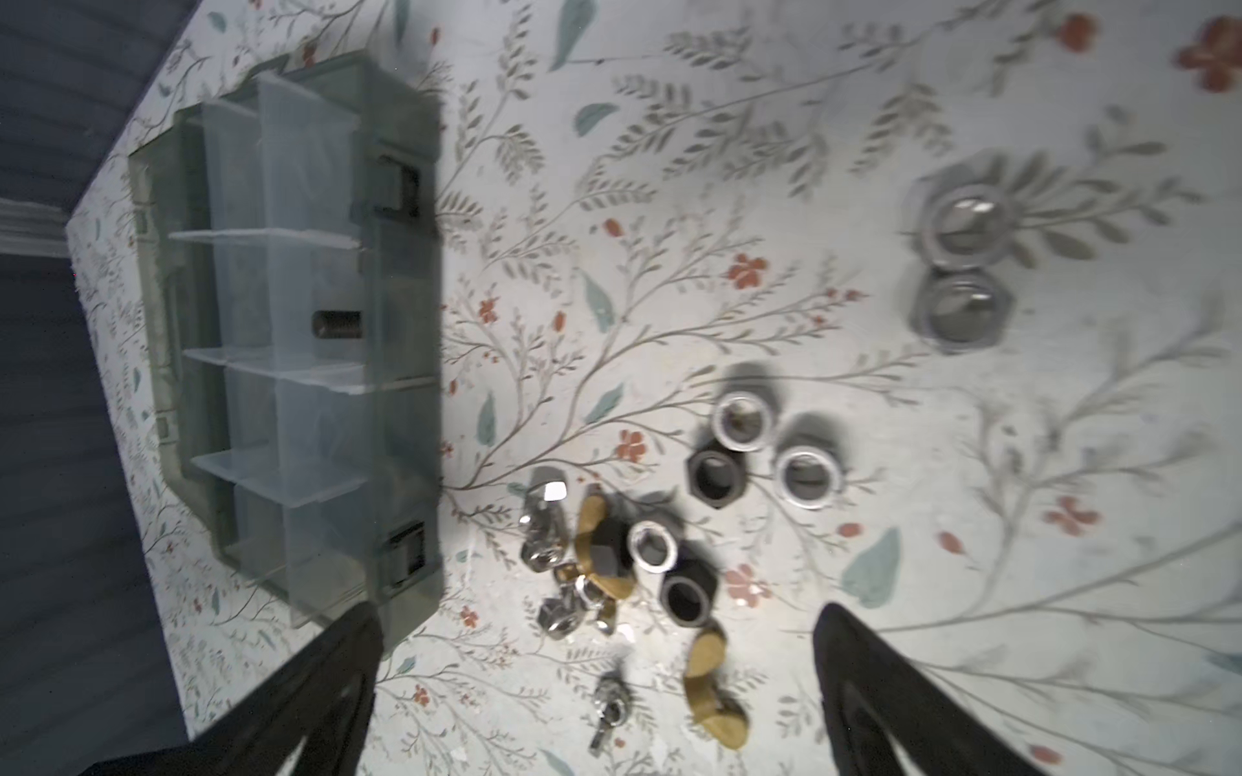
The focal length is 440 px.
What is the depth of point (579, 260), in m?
0.21
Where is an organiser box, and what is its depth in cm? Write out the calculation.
Location: (403, 376)
Opposite edges: (283, 75), (288, 602)
Apparent span = √((288 − 283)² + (602 − 75)²) = 527 px
Real span ≈ 27.2 cm
Distance = focal length × real span ÷ apparent span = 440 × 27.2 ÷ 527 = 22.7 cm
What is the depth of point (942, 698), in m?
0.07
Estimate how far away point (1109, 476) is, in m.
0.13
